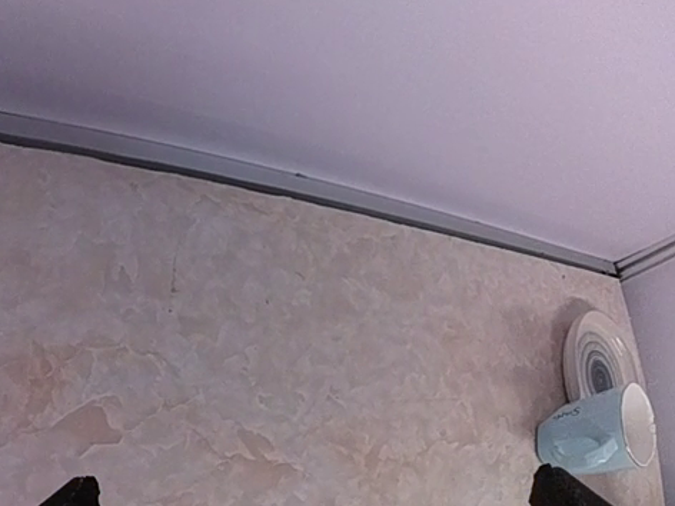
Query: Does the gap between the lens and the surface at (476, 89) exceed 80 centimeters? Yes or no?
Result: No
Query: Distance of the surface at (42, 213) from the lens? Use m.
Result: Approximately 0.300 meters
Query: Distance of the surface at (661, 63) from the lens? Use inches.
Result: Approximately 13.9 inches
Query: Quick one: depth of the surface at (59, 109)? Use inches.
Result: Approximately 13.2 inches
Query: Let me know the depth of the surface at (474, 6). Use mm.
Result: Approximately 300 millimeters
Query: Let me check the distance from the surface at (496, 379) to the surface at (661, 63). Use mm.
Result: Approximately 337 millimeters
